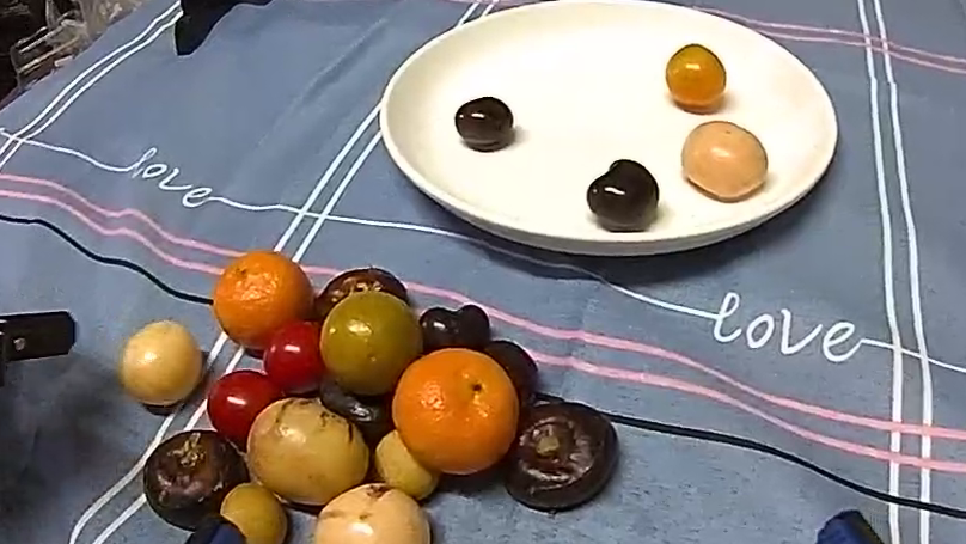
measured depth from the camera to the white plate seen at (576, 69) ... 46.3 centimetres
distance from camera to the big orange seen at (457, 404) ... 24.7 centimetres
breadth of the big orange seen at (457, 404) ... 4.4 centimetres
